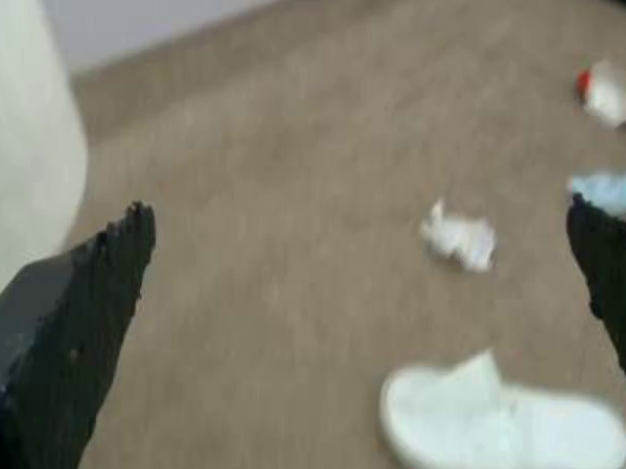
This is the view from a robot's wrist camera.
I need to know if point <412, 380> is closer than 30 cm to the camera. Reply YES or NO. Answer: NO
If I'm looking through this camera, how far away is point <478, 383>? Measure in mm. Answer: It's roughly 550 mm from the lens.
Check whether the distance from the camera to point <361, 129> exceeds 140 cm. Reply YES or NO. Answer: NO
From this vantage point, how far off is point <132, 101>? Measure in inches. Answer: Around 35.0 in.
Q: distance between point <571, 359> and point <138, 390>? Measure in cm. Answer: Just about 52.1 cm.
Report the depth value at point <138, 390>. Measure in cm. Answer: Point <138, 390> sits about 55.6 cm away.
